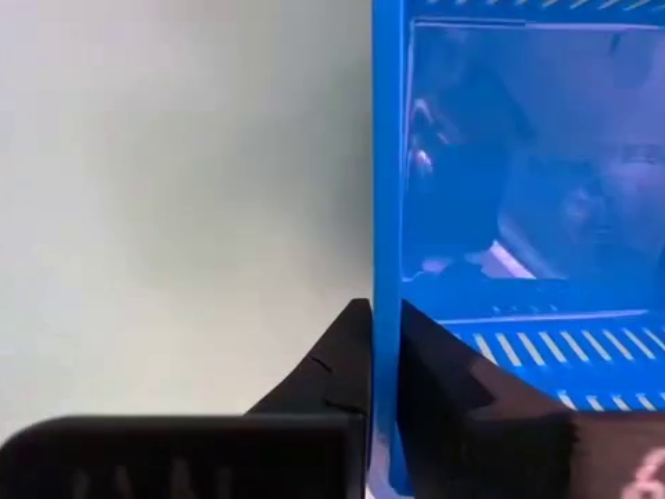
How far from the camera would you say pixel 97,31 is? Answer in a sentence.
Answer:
It's about 128 millimetres away.
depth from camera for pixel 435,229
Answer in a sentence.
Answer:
Pixel 435,229 sits about 140 millimetres away.
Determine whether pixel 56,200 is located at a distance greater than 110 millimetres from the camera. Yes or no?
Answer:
Yes
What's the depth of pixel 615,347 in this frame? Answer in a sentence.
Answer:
The depth is 141 millimetres.
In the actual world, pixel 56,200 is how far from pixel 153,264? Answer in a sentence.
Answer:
They're about 35 millimetres apart.
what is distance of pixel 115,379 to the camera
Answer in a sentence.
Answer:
Its depth is about 164 millimetres.
